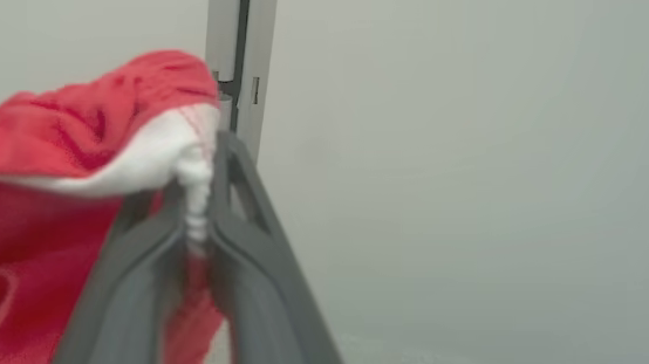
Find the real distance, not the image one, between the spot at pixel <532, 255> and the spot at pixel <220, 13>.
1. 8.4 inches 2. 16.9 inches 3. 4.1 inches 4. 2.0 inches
2
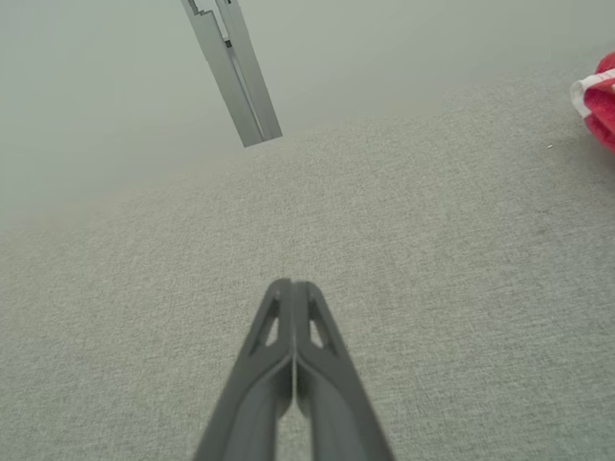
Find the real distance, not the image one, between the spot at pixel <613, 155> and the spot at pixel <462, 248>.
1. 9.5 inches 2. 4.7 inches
2
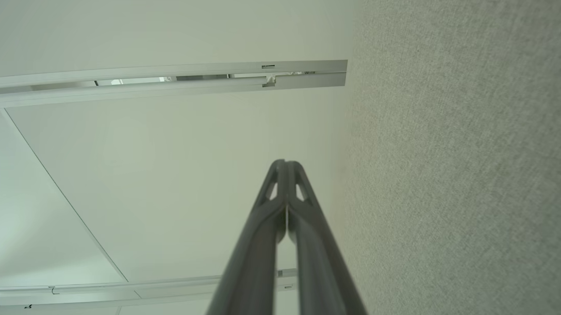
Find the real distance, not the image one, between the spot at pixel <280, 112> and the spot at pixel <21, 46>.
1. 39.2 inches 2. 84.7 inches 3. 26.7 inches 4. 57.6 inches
3
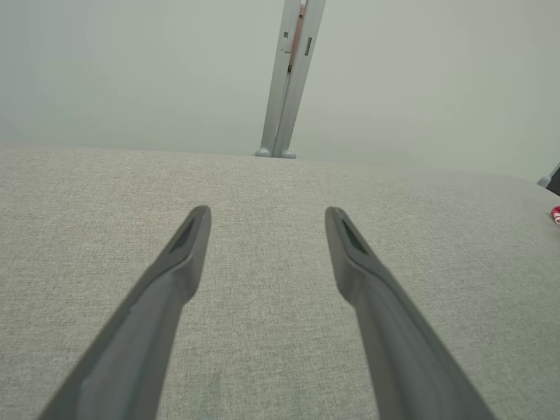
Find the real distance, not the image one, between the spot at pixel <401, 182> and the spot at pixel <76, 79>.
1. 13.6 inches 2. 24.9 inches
2
